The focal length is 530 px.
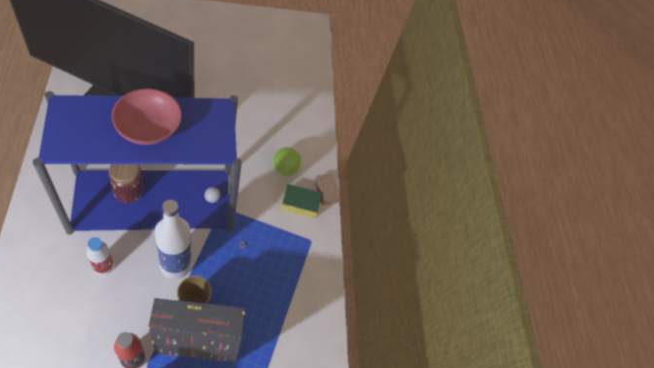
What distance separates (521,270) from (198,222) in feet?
5.850

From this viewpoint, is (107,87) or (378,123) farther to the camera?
(378,123)

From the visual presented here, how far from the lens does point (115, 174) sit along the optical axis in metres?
1.262

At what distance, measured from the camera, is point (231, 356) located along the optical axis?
116.8cm

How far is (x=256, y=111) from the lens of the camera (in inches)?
62.98

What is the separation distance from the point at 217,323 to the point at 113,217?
1.533 feet

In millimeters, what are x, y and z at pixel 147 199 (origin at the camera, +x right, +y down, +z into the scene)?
(-470, 40, 1364)

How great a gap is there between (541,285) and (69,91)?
2177 millimetres

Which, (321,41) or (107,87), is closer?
(107,87)

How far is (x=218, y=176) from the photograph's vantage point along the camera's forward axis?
4.735 feet

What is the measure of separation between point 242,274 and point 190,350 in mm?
243

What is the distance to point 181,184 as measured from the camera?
4.616 feet

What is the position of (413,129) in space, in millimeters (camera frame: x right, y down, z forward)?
(282, -179, 1784)

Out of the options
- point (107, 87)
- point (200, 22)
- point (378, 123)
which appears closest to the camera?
point (107, 87)

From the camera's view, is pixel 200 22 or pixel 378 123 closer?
pixel 200 22

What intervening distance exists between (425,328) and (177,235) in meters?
0.803

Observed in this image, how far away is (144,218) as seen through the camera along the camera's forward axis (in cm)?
133.3

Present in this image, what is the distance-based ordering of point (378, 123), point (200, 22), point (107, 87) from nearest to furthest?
point (107, 87)
point (200, 22)
point (378, 123)

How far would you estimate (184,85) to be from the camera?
4.138ft

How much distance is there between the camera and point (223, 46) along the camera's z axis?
1711 millimetres

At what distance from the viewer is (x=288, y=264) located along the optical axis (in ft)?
4.473

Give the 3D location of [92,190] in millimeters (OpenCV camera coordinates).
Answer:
(-606, 16, 1345)

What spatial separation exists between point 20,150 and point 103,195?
1.345 m
